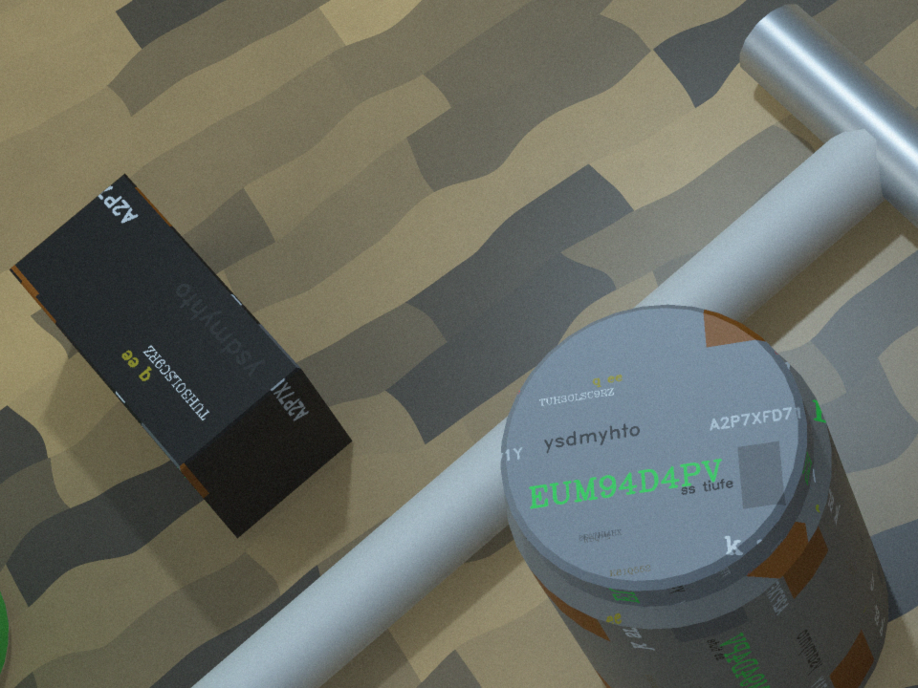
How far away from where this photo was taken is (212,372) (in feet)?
3.112

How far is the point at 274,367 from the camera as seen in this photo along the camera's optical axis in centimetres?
94.3

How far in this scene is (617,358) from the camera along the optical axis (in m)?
0.828

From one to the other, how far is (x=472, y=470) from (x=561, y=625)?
0.053 metres

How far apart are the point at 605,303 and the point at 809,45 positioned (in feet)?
0.334

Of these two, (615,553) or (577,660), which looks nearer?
(615,553)

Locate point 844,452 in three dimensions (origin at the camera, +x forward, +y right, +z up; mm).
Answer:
(944, 115, -32)

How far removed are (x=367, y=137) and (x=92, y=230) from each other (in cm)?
10.6

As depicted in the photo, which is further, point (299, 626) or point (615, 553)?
point (299, 626)

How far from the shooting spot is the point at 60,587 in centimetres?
99.3

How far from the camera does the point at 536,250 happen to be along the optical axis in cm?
100.2

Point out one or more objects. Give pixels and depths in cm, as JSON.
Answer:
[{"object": "jar", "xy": [691, 509], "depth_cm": 80.4}]

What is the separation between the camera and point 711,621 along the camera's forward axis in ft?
2.665

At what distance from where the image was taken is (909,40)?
1.000 metres

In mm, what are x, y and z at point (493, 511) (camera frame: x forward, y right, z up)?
(944, 10, -50)

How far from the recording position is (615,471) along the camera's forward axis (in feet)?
2.671

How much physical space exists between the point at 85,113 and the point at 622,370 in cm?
30.9

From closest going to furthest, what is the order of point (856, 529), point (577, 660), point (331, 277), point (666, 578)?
point (666, 578) < point (856, 529) < point (577, 660) < point (331, 277)
